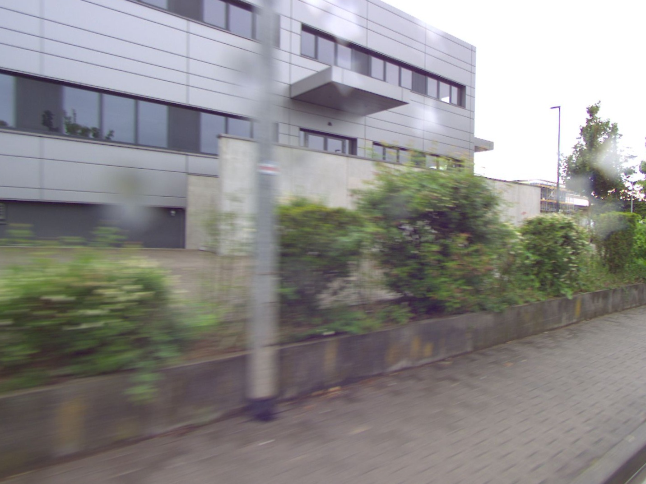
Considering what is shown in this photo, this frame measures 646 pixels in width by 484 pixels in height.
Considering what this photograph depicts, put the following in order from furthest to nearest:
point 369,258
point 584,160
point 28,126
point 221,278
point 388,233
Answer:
point 584,160 > point 28,126 > point 388,233 > point 369,258 > point 221,278

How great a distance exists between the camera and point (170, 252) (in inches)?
136

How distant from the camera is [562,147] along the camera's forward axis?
1694 cm

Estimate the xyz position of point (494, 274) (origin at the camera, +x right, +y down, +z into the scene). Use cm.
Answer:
(227, 41, 577)

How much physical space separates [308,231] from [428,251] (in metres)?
1.89

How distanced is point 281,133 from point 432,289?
2.32 meters

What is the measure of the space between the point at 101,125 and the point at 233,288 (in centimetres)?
1244

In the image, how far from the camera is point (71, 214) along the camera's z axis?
13528 millimetres

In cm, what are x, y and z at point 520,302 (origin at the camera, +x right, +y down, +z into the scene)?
(262, 77, 580)

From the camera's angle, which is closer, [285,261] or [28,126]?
[285,261]

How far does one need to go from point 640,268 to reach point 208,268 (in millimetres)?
9075

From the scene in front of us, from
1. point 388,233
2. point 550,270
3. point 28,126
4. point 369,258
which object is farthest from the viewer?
point 28,126

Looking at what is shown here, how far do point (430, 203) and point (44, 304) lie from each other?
3378 mm

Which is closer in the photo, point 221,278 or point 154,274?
point 154,274

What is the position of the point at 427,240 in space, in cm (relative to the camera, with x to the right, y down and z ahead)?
(104, -1, 439)

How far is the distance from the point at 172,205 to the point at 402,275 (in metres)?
11.8

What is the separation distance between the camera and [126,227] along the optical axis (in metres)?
3.18

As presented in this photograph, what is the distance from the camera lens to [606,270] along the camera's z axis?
811cm

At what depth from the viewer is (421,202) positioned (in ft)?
14.7

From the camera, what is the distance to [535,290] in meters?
6.17

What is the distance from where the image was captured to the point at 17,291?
2.60 metres

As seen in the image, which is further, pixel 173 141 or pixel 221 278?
pixel 173 141

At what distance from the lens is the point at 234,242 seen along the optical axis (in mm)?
3663
